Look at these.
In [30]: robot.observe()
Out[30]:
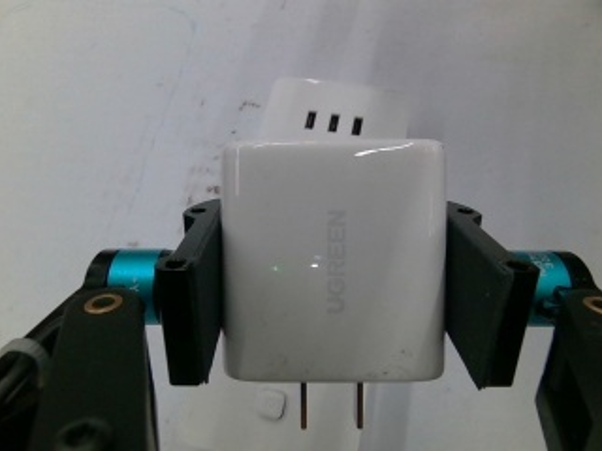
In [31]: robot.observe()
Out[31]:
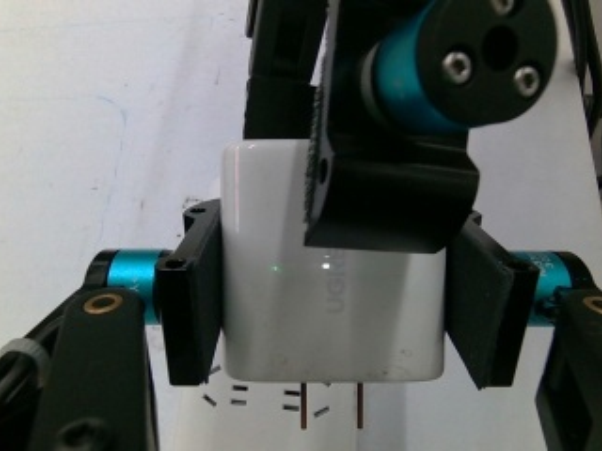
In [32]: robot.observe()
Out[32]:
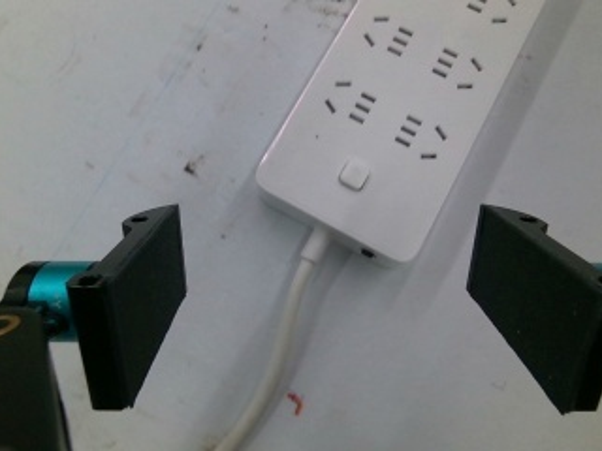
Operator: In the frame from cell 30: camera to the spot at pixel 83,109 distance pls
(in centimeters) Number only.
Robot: 29.9
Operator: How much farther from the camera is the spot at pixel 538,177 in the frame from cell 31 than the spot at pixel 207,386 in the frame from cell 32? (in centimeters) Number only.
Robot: 3.4
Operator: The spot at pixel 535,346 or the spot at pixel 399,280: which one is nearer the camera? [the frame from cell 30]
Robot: spot at pixel 399,280
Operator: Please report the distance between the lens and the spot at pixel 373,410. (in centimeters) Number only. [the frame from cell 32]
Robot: 20.6
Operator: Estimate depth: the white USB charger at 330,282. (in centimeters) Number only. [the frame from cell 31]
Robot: 7.7
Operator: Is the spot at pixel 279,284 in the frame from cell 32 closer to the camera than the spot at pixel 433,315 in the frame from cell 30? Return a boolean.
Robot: false
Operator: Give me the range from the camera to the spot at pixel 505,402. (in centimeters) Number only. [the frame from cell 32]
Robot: 20.6
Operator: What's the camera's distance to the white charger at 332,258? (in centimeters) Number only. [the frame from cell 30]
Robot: 7.5
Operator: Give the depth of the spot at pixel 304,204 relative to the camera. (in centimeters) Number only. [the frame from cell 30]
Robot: 7.5
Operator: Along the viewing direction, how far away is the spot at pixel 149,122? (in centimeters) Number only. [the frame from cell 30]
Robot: 29.0
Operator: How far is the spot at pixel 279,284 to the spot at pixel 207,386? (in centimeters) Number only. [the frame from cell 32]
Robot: 6.3
